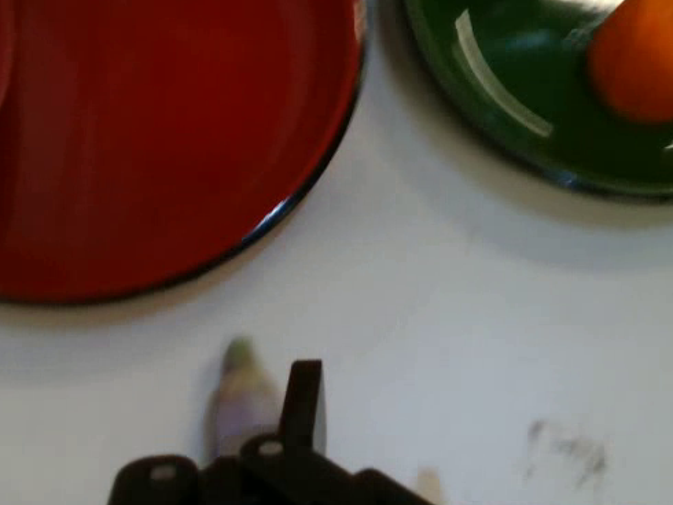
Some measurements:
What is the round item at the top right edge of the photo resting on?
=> A green plate
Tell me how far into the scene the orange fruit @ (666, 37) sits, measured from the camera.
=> 36.7 cm
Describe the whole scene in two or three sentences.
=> A white surface holds a glossy red plate at the upper left and a green plate with an orange, rounded item on it at the upper right. Near the bottom, a black gripper partly covers a pale purple object with a greenish tip. There are some dark smudges on the surface at the lower right.
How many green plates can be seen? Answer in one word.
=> One
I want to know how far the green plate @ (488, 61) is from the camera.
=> 40.5 cm
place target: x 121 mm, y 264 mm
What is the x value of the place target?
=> The x value of the place target is 121 mm.
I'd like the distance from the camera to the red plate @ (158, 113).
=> 38.8 cm
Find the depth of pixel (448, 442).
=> 35.5 cm
